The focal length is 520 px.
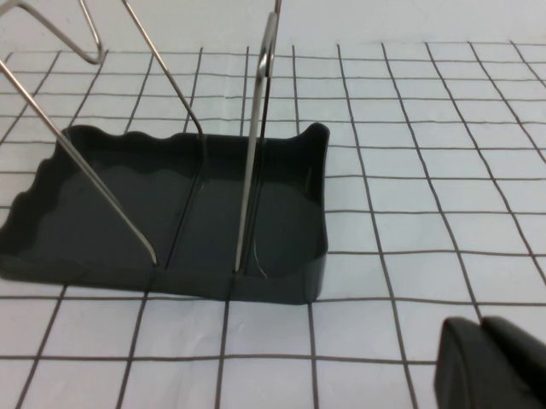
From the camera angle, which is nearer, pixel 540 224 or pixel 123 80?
pixel 540 224

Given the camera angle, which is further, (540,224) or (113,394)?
(540,224)

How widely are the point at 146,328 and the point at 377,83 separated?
0.37 m

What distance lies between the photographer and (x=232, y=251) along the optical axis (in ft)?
1.22

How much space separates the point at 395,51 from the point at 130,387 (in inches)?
18.88

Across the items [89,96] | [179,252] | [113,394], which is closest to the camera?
[113,394]

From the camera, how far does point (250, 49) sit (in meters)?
0.59

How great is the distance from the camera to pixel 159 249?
36.8 cm

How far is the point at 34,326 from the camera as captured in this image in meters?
0.32

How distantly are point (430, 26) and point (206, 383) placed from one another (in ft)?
1.65

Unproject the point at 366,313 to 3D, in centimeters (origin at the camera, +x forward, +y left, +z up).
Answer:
(34.1, -6.3, -6.4)

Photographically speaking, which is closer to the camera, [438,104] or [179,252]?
[179,252]

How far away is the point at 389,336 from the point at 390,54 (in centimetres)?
38.2

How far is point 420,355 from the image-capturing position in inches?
12.65

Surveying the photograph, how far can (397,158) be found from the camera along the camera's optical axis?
0.47 metres

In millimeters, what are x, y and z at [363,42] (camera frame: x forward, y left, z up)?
(616, -110, 206)

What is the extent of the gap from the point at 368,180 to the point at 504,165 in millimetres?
128

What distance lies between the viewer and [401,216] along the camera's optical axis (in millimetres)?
409

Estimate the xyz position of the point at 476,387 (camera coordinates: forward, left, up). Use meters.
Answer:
(0.087, -0.034, -0.028)

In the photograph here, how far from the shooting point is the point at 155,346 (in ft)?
1.03

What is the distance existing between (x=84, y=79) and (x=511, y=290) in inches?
17.07

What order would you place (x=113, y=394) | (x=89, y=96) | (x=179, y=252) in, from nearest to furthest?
(x=113, y=394) → (x=179, y=252) → (x=89, y=96)

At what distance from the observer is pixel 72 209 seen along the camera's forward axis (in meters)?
0.39
